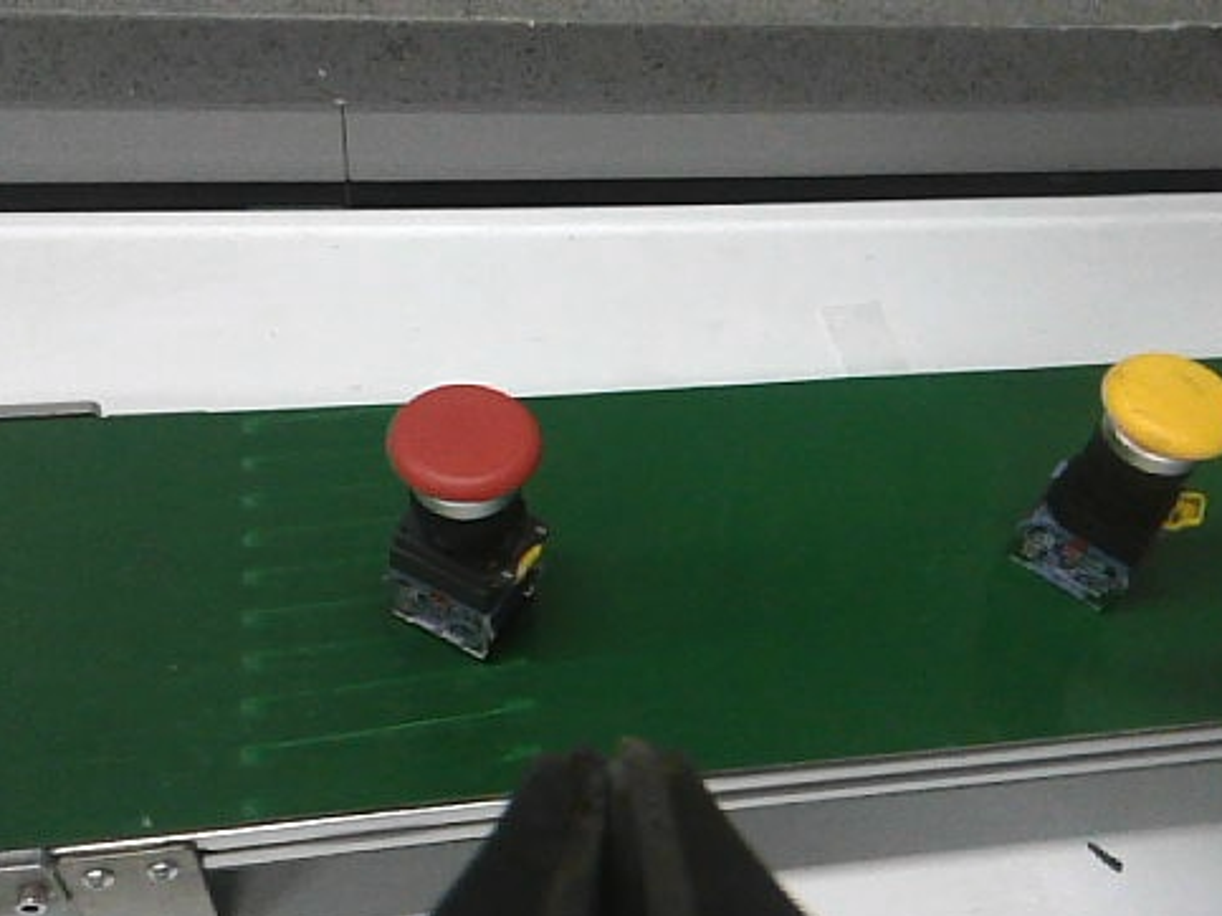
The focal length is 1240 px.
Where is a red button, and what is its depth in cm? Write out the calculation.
Position in the image: (464, 444)
Edge pixels: (388, 442), (540, 442)
Span in pixels = 540 - 388 = 152 px
Physical span ~ 3.9 cm
Distance = focal length * physical span / span in pixels = 1240 * 3.9 / 152 = 31.8 cm
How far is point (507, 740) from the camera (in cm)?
34.1
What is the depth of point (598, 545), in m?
0.386
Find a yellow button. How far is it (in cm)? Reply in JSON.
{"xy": [1172, 406], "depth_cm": 34.6}
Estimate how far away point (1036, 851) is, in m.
0.414
